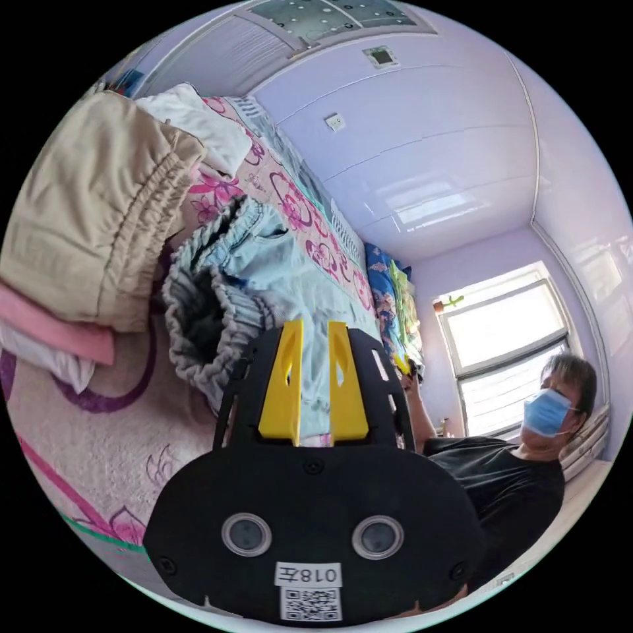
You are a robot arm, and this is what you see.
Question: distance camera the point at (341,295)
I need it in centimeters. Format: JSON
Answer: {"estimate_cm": 75}

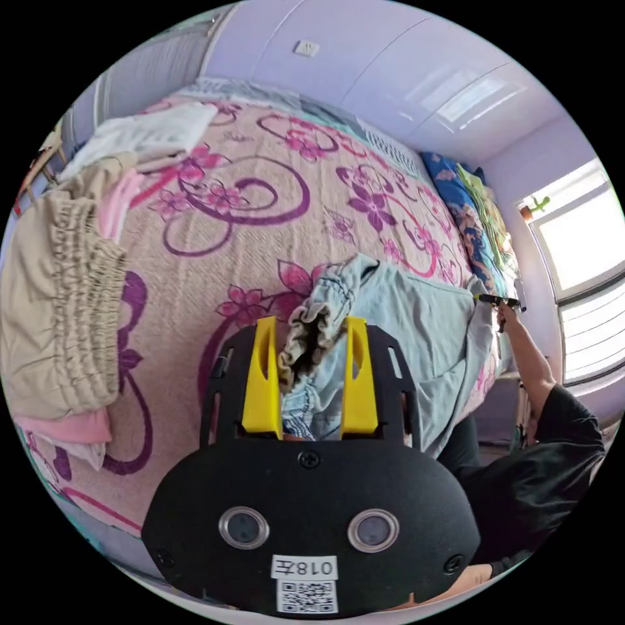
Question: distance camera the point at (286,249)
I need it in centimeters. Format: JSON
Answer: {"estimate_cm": 25}

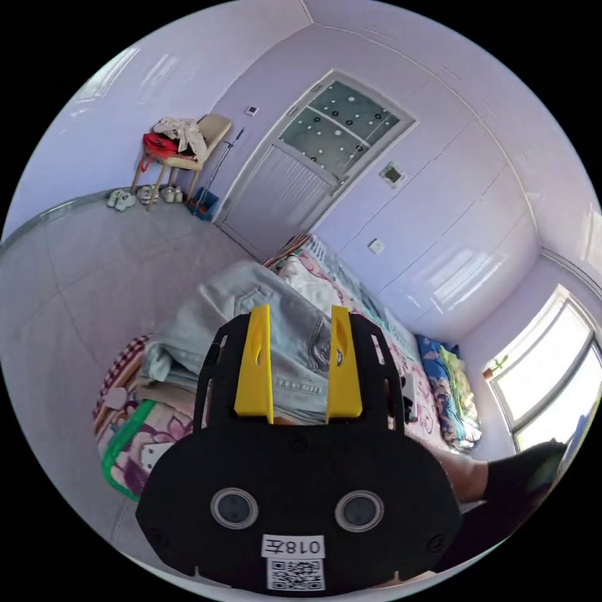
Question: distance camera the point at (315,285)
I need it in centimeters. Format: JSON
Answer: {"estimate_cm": 68}

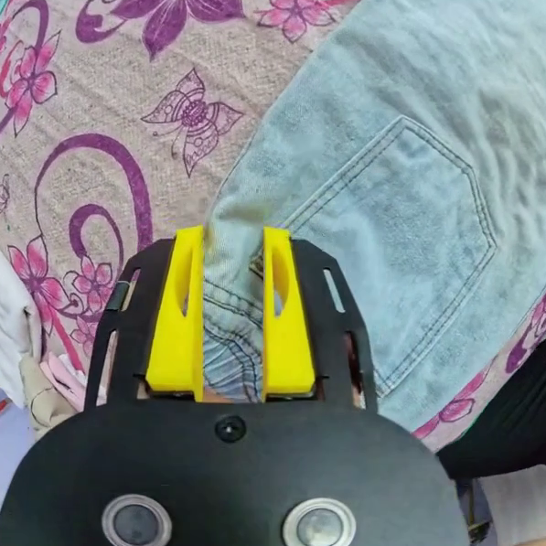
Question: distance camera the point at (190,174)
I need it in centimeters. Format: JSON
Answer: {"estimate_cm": 20}

